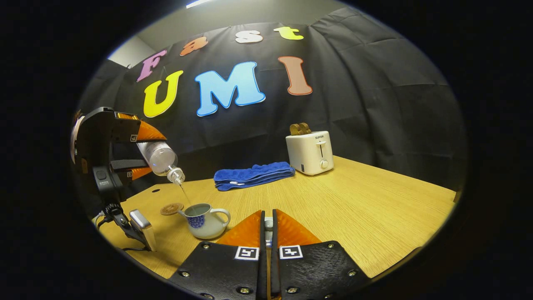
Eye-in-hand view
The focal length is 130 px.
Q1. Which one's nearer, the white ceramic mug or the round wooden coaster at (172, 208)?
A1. white ceramic mug

